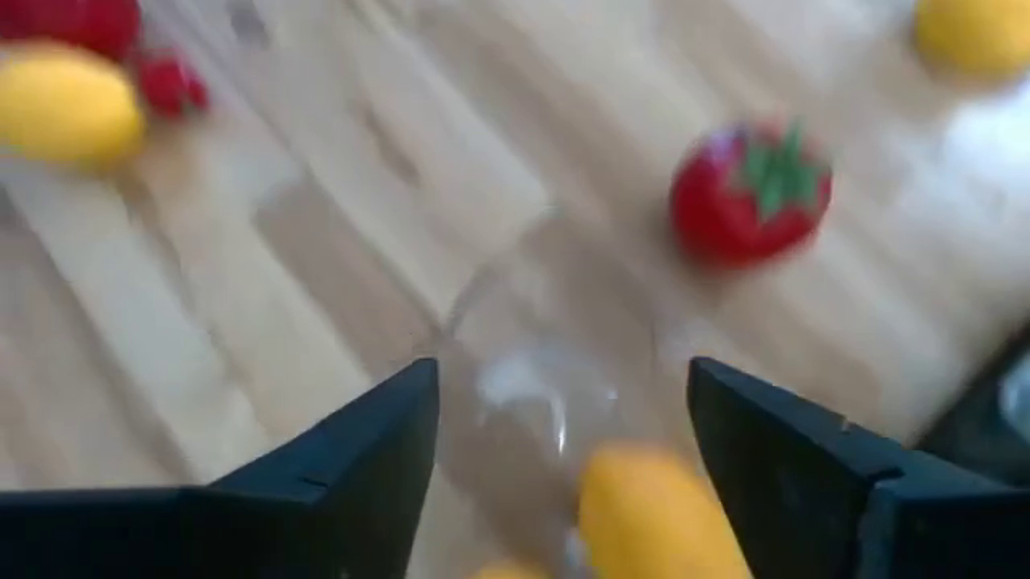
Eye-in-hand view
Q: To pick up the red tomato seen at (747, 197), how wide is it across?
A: 7 cm.
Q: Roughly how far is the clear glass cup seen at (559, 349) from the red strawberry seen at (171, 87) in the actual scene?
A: 24 cm.
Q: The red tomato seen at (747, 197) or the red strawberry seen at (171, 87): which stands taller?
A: The red tomato.
